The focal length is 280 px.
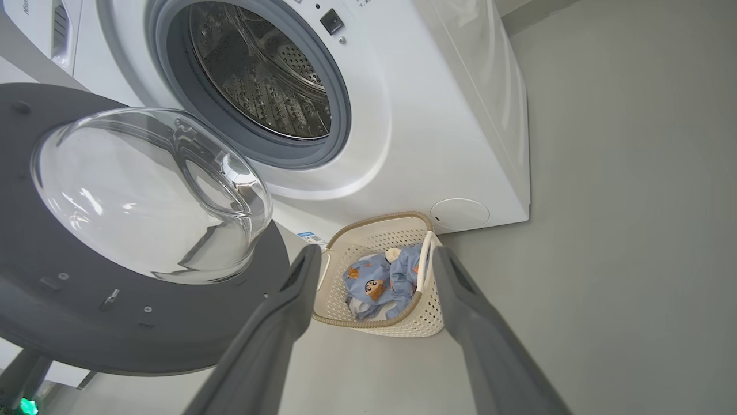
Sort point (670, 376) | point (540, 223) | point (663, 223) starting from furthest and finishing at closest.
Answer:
point (540, 223)
point (663, 223)
point (670, 376)

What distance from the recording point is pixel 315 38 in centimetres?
35.1

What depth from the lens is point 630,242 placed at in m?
0.406

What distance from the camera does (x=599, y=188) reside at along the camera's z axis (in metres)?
0.480

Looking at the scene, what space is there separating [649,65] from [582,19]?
320mm

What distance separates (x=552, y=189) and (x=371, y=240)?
384 mm

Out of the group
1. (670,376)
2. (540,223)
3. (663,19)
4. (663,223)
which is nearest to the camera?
(670,376)

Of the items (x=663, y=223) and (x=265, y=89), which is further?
(x=265, y=89)

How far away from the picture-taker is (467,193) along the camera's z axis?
0.486 meters

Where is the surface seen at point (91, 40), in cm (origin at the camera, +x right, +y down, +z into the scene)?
(-44.5, -27.0, 43.1)

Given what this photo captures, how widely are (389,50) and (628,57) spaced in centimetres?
62.4

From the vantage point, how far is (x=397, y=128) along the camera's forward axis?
0.410 meters

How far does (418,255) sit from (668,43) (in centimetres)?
68.0

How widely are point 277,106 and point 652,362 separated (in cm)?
76.4

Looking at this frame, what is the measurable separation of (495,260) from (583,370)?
0.679 feet

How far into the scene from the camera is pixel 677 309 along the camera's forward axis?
334 millimetres

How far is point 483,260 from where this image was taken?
54.4cm

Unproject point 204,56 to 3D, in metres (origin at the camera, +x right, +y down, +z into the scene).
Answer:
(-0.309, -0.286, 0.527)

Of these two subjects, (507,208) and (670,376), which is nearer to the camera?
(670,376)

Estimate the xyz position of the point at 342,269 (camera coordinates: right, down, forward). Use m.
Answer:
(-0.059, 0.146, 0.675)

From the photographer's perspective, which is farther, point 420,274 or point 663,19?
point 663,19

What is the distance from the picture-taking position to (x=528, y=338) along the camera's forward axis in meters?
0.424

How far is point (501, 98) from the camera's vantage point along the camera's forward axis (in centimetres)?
50.4
